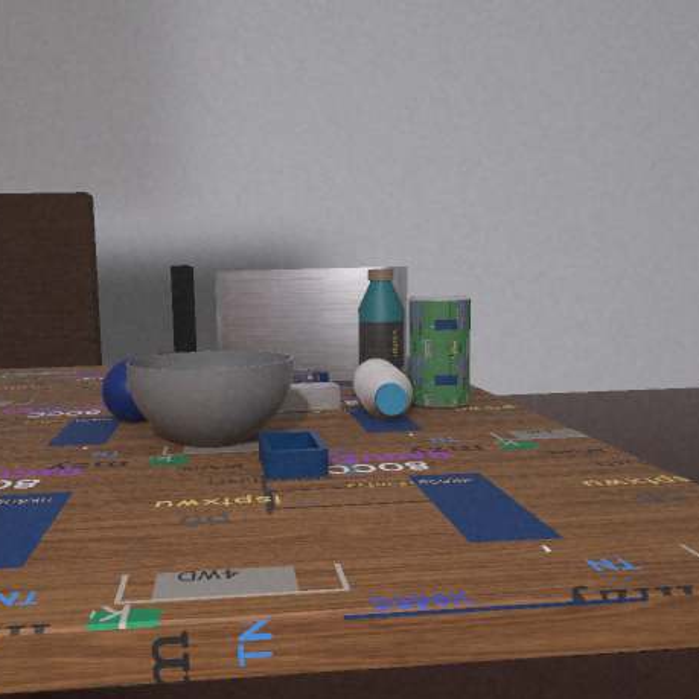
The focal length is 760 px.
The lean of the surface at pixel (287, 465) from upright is 0°.
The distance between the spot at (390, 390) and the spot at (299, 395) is 12.7 cm.
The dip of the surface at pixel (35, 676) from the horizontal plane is 90°.
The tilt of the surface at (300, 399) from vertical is 0°.
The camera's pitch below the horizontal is 6°.
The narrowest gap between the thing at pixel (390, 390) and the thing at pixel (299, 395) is 1.6 cm.
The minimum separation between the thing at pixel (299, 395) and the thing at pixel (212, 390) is 7.2 cm.
